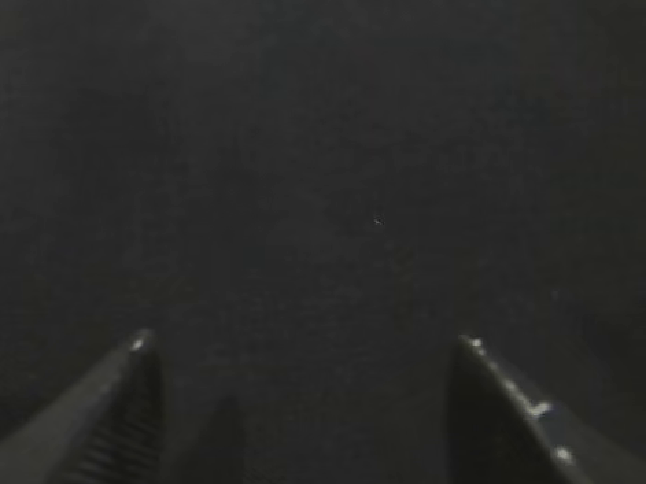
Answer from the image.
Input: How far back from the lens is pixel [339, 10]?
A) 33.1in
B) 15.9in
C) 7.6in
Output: B
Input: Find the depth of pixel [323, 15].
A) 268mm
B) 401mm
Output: B
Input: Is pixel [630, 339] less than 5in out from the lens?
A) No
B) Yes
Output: A
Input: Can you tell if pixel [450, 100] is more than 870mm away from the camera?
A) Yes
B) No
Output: B
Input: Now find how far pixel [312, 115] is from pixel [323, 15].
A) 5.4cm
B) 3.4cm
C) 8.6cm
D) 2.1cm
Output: C
